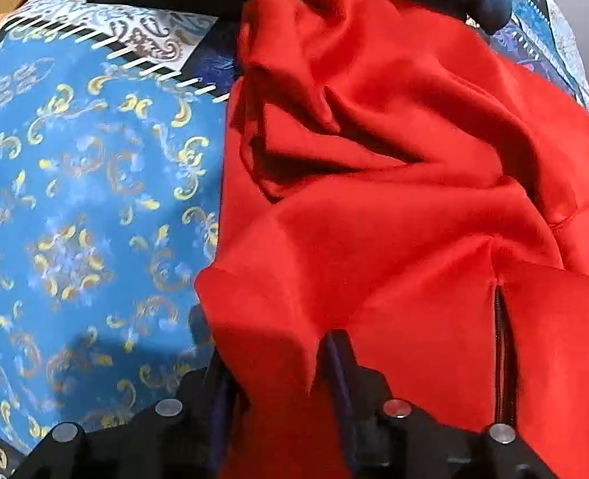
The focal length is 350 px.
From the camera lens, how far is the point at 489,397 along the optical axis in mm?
95

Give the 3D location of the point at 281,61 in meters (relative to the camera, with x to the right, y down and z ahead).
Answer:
(-0.005, -0.070, 0.125)

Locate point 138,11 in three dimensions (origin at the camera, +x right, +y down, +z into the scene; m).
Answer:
(-0.087, -0.131, 0.155)

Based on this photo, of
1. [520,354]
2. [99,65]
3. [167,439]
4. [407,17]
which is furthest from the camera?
[407,17]

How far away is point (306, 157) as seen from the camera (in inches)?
5.43

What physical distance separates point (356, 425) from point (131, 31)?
7.76 inches

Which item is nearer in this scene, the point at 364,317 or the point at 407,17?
the point at 364,317

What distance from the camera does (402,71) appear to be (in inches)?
5.62

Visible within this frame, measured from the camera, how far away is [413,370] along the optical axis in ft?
0.352

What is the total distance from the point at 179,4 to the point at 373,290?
0.192 metres

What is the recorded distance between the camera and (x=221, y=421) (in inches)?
2.99

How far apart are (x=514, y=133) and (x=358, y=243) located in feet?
0.294

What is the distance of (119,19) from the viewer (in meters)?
0.145

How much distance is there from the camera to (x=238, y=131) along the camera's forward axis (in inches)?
6.13

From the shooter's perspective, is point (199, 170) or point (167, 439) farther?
point (199, 170)

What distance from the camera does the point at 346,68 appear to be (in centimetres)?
14.7

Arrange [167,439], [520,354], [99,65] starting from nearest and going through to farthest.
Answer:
[167,439]
[520,354]
[99,65]

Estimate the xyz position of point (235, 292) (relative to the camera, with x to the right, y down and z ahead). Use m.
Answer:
(-0.019, 0.017, 0.110)

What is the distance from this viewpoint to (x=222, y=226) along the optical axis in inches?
5.75

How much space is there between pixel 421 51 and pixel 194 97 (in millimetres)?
116

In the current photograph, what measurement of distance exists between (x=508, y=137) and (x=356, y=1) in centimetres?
10.4

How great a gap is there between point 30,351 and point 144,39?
0.521 feet
